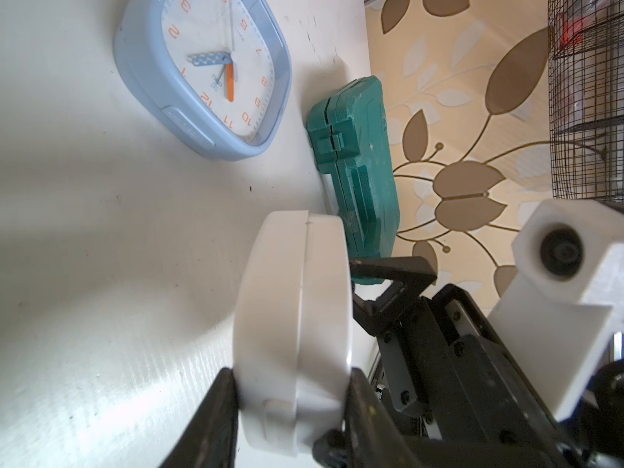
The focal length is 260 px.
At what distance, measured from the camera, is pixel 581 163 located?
1.698ft

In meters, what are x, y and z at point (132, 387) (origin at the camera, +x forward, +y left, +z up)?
(0.121, 0.089, -0.071)

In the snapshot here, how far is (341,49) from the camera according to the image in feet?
1.40

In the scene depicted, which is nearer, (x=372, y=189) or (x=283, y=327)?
(x=283, y=327)

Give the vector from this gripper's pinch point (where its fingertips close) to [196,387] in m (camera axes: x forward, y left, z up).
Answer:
(0.059, 0.063, -0.037)

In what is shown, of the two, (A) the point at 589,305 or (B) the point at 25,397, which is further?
(A) the point at 589,305

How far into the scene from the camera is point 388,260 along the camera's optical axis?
20.4 cm

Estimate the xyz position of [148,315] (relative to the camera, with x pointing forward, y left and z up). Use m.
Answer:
(0.129, 0.086, -0.040)

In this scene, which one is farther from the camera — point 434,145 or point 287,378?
point 434,145

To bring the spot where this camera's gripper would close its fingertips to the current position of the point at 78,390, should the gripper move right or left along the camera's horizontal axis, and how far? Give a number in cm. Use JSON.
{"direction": "left", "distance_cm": 9.1}

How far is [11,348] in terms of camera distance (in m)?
0.09

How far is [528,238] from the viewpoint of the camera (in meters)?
0.15

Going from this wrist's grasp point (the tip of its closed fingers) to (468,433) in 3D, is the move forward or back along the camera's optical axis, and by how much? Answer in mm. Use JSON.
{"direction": "forward", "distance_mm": 38}

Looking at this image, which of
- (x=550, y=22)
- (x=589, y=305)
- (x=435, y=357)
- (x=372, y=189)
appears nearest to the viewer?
(x=589, y=305)

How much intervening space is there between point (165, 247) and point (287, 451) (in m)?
0.11

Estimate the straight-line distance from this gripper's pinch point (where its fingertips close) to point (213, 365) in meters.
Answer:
0.10

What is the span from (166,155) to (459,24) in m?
0.69

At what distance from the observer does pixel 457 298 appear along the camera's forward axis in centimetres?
19.5

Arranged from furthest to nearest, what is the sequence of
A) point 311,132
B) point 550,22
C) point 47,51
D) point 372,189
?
1. point 550,22
2. point 372,189
3. point 311,132
4. point 47,51

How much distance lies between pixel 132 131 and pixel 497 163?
0.68 meters

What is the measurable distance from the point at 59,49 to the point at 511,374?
0.800ft

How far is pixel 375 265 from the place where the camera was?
19.9cm

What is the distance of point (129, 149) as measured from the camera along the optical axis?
0.12m

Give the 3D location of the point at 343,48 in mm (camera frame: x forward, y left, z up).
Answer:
(432, -49, 282)

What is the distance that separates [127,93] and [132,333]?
4.47 inches

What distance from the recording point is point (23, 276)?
89 mm

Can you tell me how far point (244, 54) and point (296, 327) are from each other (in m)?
0.15
